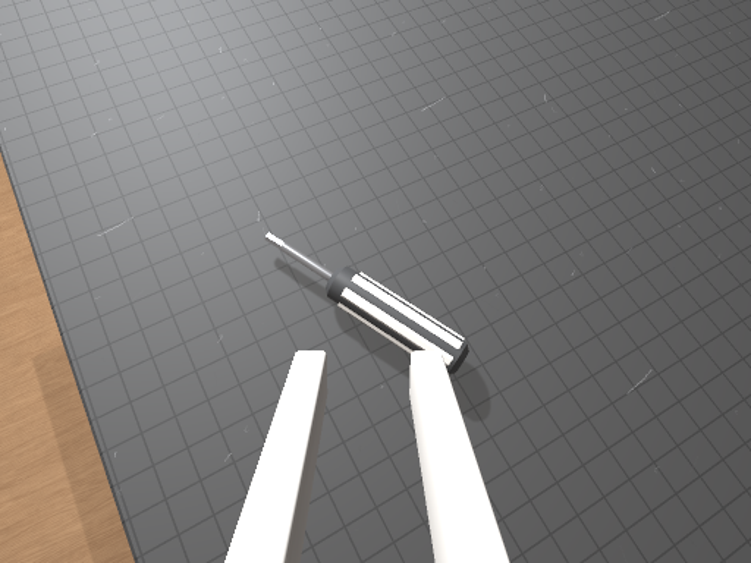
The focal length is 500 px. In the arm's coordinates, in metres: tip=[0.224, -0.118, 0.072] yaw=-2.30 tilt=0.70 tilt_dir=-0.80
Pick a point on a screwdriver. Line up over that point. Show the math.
Screwdriver: pixel (385, 311)
Spot straight below the gripper: (357, 416)
Offset right in the image ≈ 0.011 m
Offset up in the image ≈ 0.046 m
Image right, in the arm's axes = (cos(yaw), sin(yaw)) = (cos(-2.30), sin(-2.30)) = (-0.666, -0.746)
Image up, in the arm's axes = (-sin(yaw), cos(yaw)) = (0.746, -0.666)
Move = offset right · image right + offset up · image up = 0.011 · (-0.666, -0.746) + 0.046 · (0.746, -0.666) = (0.027, -0.039) m
New position = tip + move = (0.224, -0.118) + (0.027, -0.039) = (0.251, -0.157) m
Length of the move = √(0.027² + (-0.039)²) = 0.047 m
Already lined up (within 0.02 m)? 0.047 ≥ 0.02, so no
